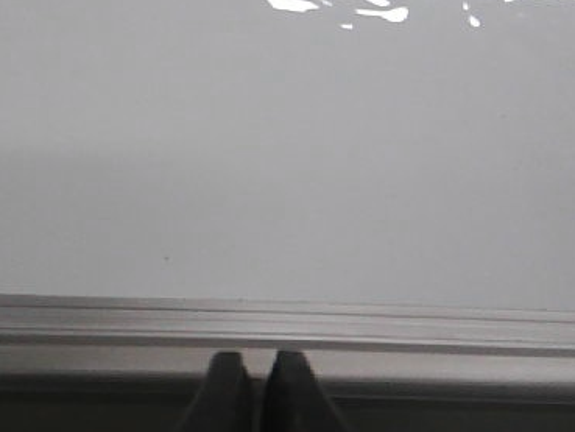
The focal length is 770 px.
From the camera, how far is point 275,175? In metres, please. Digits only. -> 0.186
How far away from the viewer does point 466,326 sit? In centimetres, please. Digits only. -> 18.5
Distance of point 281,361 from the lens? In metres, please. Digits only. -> 0.109
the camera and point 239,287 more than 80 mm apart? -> yes
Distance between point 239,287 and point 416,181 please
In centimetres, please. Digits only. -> 5.0
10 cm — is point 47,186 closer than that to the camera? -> no
